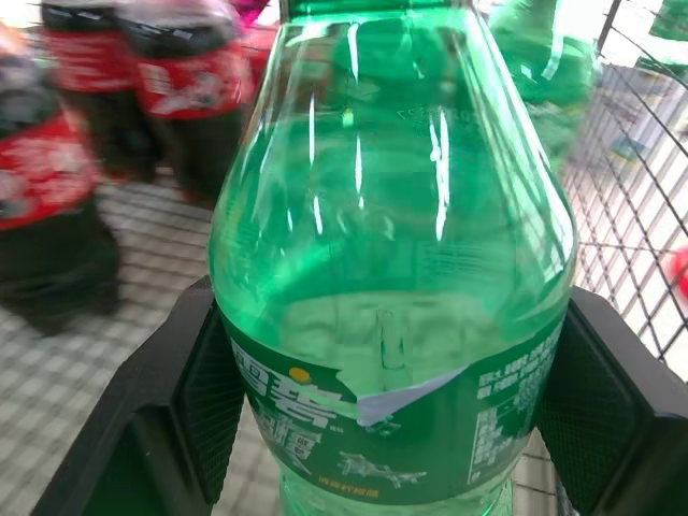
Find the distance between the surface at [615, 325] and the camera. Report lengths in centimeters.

~6.7 cm.

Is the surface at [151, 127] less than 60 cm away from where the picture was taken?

Yes.

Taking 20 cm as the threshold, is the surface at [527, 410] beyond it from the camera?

No.

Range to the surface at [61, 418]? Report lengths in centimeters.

~18.0 cm.

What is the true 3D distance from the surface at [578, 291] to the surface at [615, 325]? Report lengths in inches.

~0.3 in.

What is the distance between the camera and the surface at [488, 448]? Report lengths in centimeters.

~6.6 cm.

